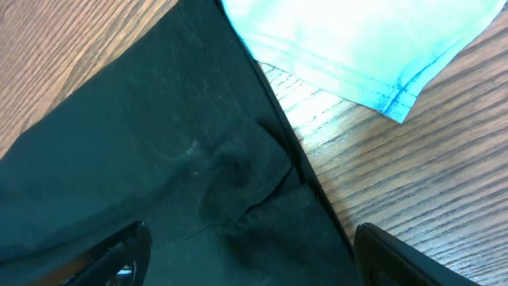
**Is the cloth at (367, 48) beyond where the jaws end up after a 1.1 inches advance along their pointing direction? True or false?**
True.

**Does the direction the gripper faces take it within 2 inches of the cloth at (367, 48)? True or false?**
False.

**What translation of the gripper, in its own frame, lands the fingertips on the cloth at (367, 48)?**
2.3 inches to the right, then 2.4 inches up, then 2.6 inches forward.

